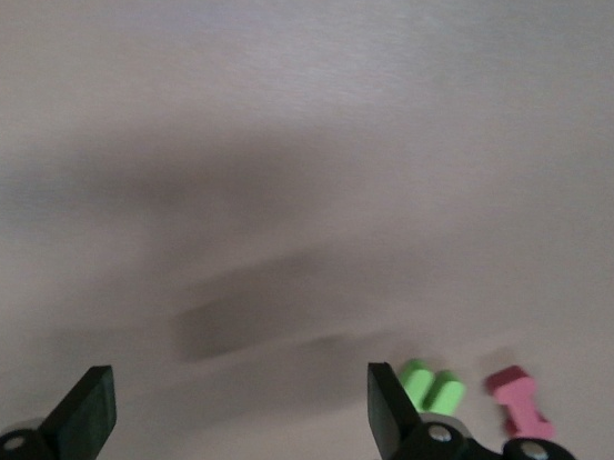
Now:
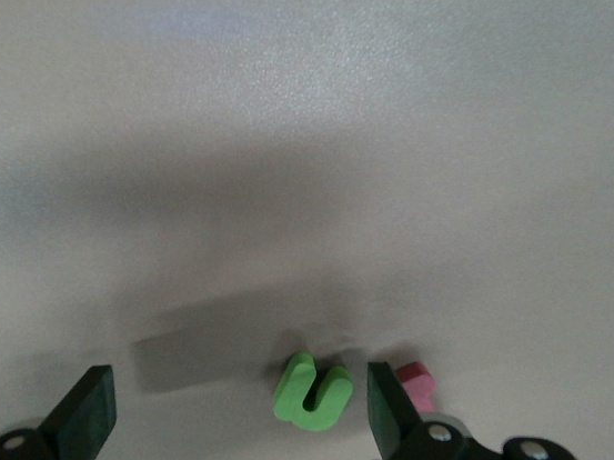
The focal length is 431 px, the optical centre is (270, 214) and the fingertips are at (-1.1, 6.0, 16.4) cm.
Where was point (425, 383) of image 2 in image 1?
[526, 387]
